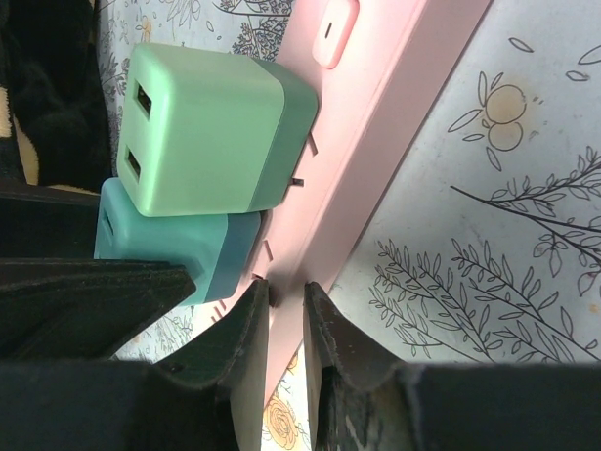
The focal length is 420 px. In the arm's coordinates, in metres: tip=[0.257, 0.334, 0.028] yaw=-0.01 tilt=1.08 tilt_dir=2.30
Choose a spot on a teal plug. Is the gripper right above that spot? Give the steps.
Teal plug: at (184, 245)
Where the gripper would land: (287, 291)
Offset right in the picture ~ -0.003 m
Offset up in the picture ~ 0.020 m
Picture right, in the arm's axes = (cos(yaw), sin(yaw)) = (cos(-0.01), sin(-0.01)) = (1.000, -0.010)
Picture up, in the arm's axes = (-sin(yaw), cos(yaw)) = (0.010, 1.000)
Move = offset right * picture right + offset up * picture up = -0.003 * (1.000, -0.010) + 0.020 * (0.010, 1.000) = (-0.003, 0.020) m
New position = tip + move = (0.257, 0.334) + (-0.003, 0.020) = (0.254, 0.354) m
Distance to move = sqrt((-0.003)**2 + 0.020**2) = 0.02022 m
Lined up (within 0.02 m)? 0.02022 >= 0.02, so no
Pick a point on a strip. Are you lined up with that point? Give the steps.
Strip: at (369, 127)
Where the gripper would land: (287, 291)
Offset right in the picture ~ 0.038 m
Offset up in the picture ~ 0.052 m
Picture right, in the arm's axes = (cos(yaw), sin(yaw)) = (cos(-0.01), sin(-0.01)) = (1.000, -0.010)
Picture up, in the arm's axes = (-sin(yaw), cos(yaw)) = (0.010, 1.000)
Move = offset right * picture right + offset up * picture up = 0.038 * (1.000, -0.010) + 0.052 * (0.010, 1.000) = (0.039, 0.052) m
New position = tip + move = (0.257, 0.334) + (0.039, 0.052) = (0.296, 0.386) m
Distance to move = sqrt(0.039**2 + 0.052**2) = 0.065 m
Lined up (within 0.02 m)? 0.065 >= 0.02, so no
